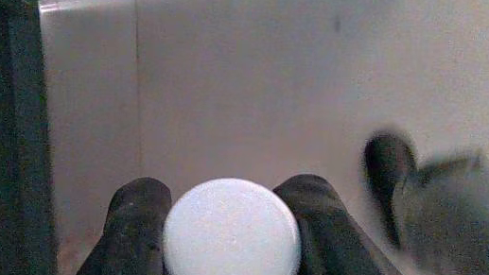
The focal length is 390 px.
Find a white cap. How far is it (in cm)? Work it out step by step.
Location: (232, 237)
Opposite edges: (164, 248), (300, 248)
Span in pixels = 300 - 164 = 136 px
Real span ≈ 2.7 cm
Depth = focal length * real span / span in pixels = 390 * 2.7 / 136 = 7.7 cm
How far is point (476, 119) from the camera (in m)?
0.59
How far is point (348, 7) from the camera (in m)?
0.61
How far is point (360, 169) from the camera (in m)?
0.63
